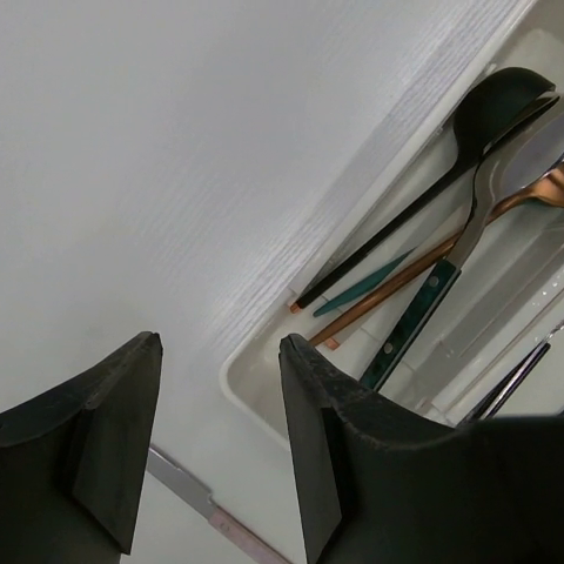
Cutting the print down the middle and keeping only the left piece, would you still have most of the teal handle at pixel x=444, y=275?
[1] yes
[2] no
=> [2] no
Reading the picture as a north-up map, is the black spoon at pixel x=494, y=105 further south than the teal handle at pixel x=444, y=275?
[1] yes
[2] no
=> [2] no
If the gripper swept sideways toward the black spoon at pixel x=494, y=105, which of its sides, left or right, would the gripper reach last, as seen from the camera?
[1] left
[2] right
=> [2] right
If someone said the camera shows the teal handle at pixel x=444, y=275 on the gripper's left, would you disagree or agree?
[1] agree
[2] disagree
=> [2] disagree
